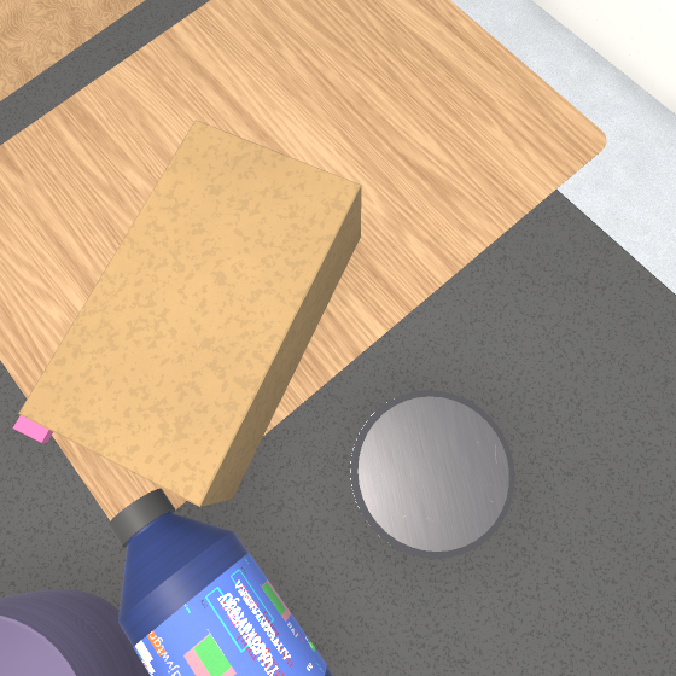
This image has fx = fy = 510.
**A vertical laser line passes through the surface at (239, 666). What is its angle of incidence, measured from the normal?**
20 degrees

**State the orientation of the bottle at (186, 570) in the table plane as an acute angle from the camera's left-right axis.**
52 degrees

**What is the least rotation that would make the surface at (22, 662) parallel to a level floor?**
0 degrees

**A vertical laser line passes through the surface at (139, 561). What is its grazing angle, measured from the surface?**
52 degrees

